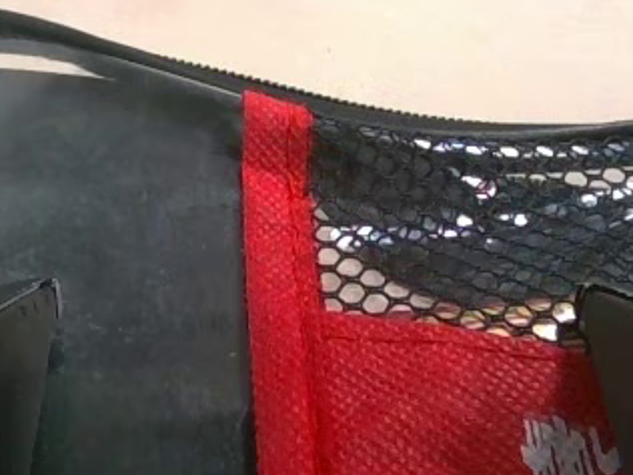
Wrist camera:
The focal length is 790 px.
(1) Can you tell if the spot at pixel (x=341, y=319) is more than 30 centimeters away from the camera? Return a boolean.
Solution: false
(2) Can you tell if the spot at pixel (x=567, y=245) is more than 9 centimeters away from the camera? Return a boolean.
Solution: true
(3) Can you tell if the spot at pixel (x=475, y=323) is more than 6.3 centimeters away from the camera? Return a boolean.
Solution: true
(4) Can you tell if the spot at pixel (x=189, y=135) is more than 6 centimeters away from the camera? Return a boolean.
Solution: true
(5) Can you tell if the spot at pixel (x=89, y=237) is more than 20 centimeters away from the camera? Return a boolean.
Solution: false
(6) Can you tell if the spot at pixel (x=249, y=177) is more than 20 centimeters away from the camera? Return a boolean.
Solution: false
